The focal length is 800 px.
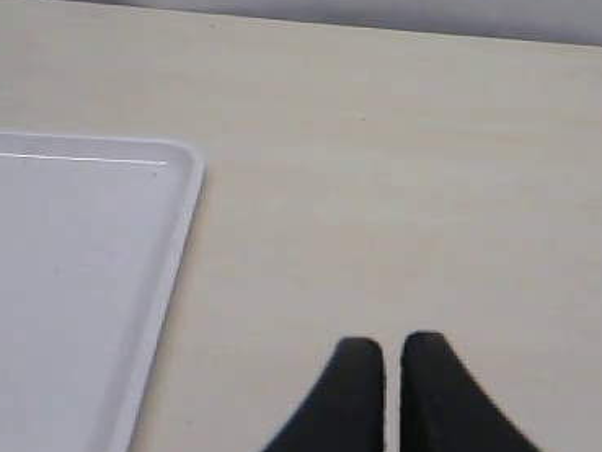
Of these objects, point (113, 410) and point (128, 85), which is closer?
point (113, 410)

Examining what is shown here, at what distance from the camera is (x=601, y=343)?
390 mm

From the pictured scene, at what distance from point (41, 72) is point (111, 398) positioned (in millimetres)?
320

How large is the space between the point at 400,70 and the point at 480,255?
0.234 metres

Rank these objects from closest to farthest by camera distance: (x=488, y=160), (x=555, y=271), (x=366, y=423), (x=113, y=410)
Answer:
(x=366, y=423) → (x=113, y=410) → (x=555, y=271) → (x=488, y=160)

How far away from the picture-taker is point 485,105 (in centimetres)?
58.7

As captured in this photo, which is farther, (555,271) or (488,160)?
(488,160)

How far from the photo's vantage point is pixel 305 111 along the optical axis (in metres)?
0.568

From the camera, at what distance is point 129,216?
0.459 m

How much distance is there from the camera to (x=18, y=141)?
50.8 cm

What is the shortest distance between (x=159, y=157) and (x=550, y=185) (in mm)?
246

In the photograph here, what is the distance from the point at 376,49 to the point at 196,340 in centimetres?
35.5

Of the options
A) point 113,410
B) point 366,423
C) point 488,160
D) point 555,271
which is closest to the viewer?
point 366,423

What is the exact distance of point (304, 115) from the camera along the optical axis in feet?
1.848

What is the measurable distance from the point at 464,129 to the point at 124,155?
0.229 metres

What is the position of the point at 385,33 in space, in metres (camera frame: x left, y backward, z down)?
(-0.073, -0.687, -0.166)

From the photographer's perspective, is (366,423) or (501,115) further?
(501,115)

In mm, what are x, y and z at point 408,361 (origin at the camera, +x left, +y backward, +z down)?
(-14, -107, 18)

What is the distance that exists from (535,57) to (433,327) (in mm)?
354

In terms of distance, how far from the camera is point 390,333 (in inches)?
15.40

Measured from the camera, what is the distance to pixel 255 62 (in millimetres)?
627

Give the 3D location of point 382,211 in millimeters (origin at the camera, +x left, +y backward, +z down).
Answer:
(-48, -473, -9)

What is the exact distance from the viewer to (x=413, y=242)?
449mm
